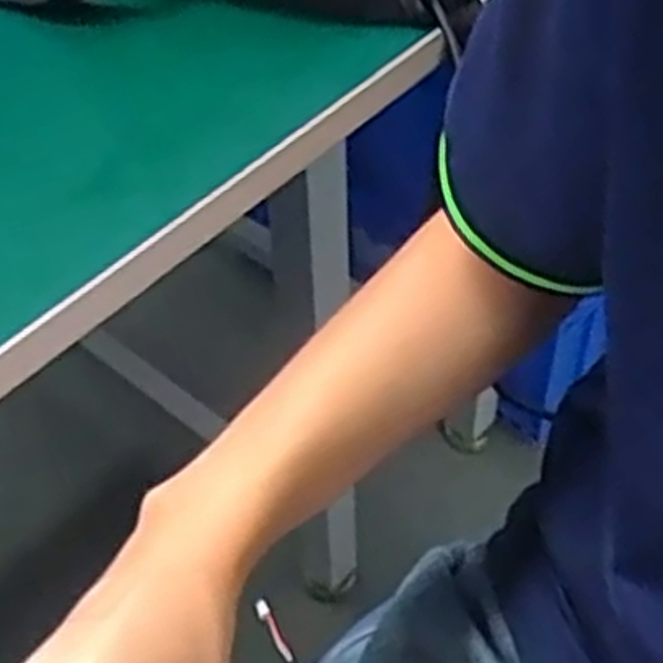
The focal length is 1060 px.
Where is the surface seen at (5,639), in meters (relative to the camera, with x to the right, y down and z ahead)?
(-0.313, 0.294, 1.039)

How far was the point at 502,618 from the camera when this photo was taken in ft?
1.599

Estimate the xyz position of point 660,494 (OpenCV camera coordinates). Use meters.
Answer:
(0.105, 0.051, 0.348)

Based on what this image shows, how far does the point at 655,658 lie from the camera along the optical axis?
1.263 ft

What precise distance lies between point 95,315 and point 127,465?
2.331 feet

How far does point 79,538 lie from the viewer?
1.069 m

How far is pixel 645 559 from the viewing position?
1.217 ft

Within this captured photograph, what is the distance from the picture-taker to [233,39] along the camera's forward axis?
476 millimetres

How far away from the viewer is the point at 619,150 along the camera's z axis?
30.1 centimetres

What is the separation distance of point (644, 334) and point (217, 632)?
159mm

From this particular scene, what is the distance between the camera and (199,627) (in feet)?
1.080

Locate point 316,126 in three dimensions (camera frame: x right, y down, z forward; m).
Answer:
(-0.006, -0.086, 0.438)

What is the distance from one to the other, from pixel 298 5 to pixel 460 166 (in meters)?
0.146

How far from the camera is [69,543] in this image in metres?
1.063

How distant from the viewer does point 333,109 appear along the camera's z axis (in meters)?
0.443
